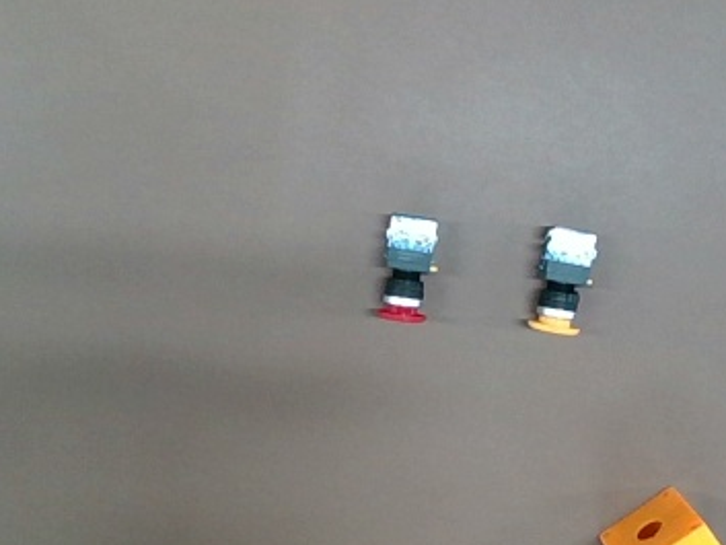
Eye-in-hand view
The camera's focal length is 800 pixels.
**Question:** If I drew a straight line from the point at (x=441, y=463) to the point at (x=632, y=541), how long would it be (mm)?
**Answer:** 157 millimetres

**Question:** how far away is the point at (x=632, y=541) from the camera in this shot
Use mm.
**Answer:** 579 millimetres

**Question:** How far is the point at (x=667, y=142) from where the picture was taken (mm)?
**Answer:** 578 millimetres

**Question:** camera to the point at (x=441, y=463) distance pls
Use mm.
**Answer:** 614 millimetres

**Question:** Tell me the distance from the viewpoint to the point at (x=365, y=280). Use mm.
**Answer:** 603 millimetres

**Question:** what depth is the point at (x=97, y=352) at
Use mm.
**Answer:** 620 millimetres

